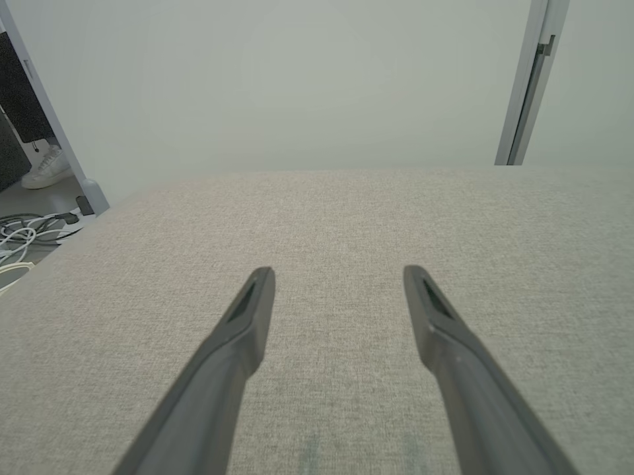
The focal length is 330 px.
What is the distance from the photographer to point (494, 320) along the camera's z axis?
19.7cm

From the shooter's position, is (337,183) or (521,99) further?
(521,99)

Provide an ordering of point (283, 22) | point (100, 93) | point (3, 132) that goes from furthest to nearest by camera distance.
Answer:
point (3, 132), point (100, 93), point (283, 22)

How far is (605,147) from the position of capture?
625 millimetres

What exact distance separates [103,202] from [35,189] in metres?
0.898

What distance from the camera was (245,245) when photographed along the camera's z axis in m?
0.298

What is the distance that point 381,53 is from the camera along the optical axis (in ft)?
1.877

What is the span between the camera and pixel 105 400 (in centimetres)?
19.5

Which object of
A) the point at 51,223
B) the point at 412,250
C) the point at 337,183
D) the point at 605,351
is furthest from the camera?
the point at 51,223

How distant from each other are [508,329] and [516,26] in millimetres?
590

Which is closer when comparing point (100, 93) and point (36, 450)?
point (36, 450)

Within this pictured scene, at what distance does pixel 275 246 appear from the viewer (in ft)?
0.952

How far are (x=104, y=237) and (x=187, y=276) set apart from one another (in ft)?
0.466

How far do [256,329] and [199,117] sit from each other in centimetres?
68.4

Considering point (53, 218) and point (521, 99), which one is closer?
point (521, 99)

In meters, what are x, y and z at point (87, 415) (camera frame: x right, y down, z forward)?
(-0.127, 0.099, 0.189)

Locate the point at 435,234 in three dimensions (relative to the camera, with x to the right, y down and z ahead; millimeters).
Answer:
(104, -2, 277)

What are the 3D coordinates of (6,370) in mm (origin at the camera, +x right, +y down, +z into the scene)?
(-203, 87, 224)

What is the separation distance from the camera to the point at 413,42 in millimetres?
555

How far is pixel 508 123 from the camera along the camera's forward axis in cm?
61.8

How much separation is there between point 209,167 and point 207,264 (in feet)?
1.664

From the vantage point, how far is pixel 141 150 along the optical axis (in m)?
0.733

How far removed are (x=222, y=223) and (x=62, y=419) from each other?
0.635 ft
